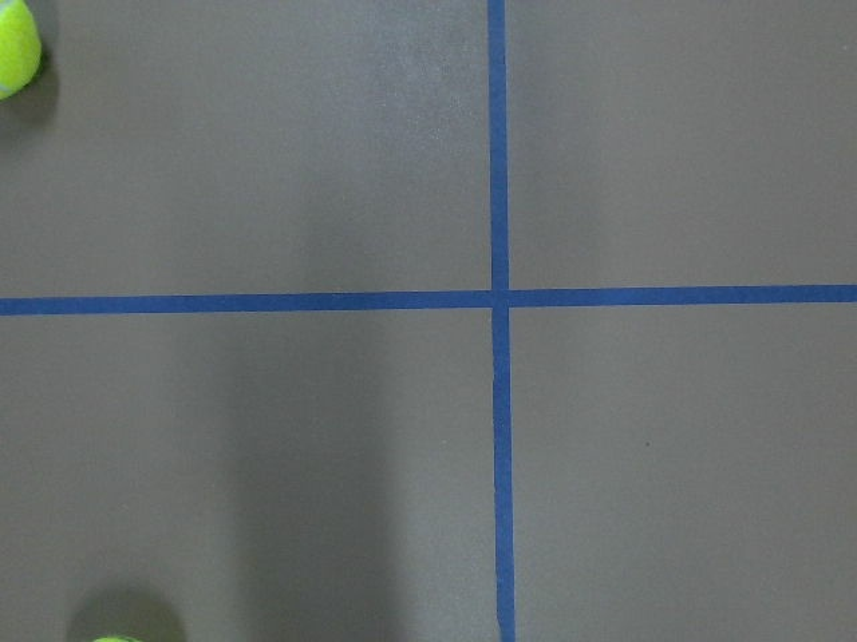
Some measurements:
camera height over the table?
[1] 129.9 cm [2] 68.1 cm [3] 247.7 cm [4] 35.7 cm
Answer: [4]
